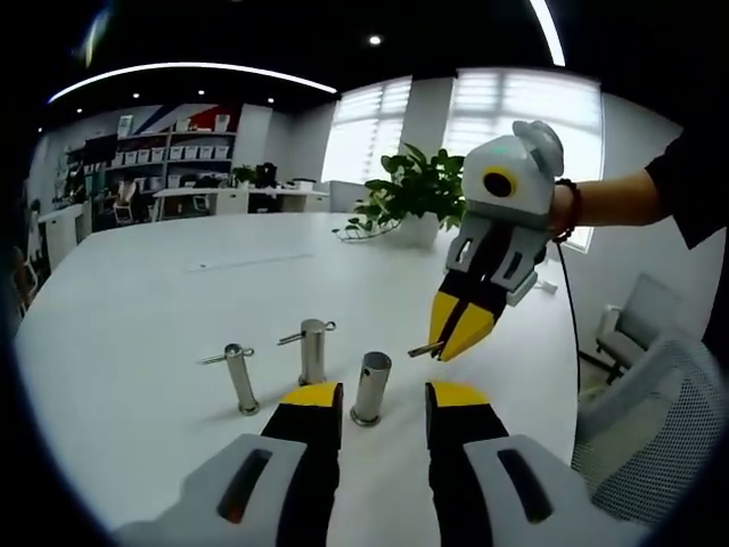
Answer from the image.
<question>What depth does the camera see the point at (493,201) at?</question>
<answer>Maybe 16.4 centimeters.</answer>
<question>State how much farther from the camera the point at (575,374) is than the point at (385,464).</question>
<answer>Just about 11.4 centimeters.</answer>
<question>Depth of the point at (337,130) from the viewer?</question>
<answer>About 405.1 centimeters.</answer>
<question>Now find how far the point at (493,201) is from the point at (575,374).</question>
<answer>About 29.9 centimeters apart.</answer>
